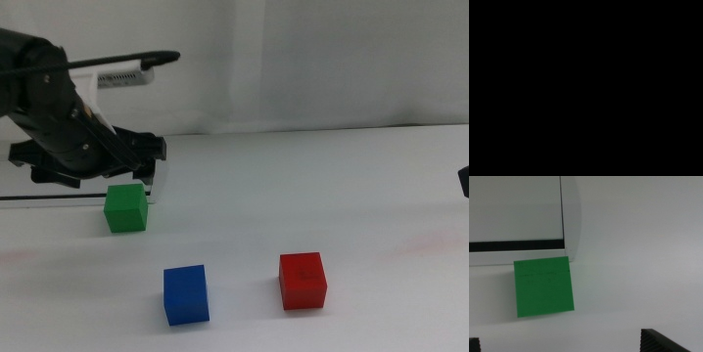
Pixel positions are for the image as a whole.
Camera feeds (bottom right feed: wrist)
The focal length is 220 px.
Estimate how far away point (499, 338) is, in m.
0.239
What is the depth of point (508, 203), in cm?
25.5
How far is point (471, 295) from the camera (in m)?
0.240
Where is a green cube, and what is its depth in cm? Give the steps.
Pixel: (543, 287)
Opposite edges: (515, 289), (570, 283)
Span in the image = sqrt((570 - 515)^2 + (289 - 283)^2) = 55 px
Physical span ≈ 5.1 cm
Distance = focal length * physical span / span in the image = 220 * 5.1 / 55 = 20.4 cm
